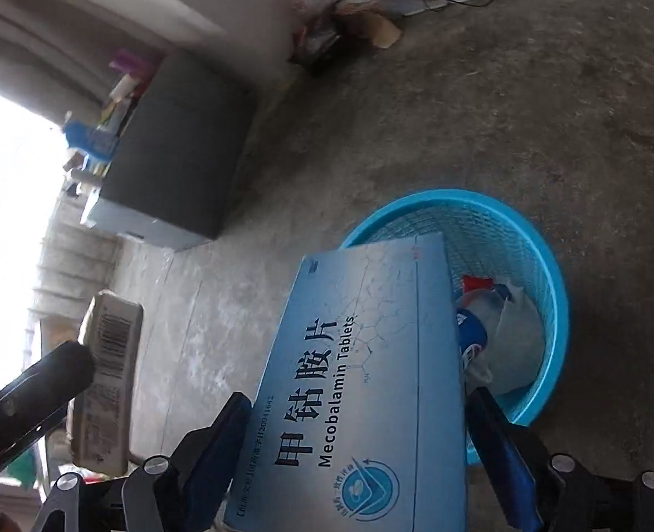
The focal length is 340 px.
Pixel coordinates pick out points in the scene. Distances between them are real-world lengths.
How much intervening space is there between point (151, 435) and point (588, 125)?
59.72 inches

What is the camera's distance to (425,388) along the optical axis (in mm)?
91

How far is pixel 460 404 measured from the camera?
84 mm

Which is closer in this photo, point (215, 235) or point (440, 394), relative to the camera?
point (440, 394)

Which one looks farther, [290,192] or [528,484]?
[290,192]

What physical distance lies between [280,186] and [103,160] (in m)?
0.52

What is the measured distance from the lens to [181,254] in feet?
3.90

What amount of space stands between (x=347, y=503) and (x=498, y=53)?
779 millimetres

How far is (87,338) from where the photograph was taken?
11.2 centimetres

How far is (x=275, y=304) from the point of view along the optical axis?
0.75 m

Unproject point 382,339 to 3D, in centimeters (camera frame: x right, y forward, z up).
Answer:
(1.8, 10.9, -2.4)

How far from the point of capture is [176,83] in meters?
0.91

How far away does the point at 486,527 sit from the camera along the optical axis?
334 millimetres

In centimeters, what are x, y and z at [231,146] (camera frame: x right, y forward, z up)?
(-32.1, 107.4, 40.4)

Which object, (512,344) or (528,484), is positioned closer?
(528,484)

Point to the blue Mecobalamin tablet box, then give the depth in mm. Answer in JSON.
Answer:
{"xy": [354, 364], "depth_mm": 106}

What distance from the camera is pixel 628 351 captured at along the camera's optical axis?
294mm

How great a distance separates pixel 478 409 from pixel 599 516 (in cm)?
5.4
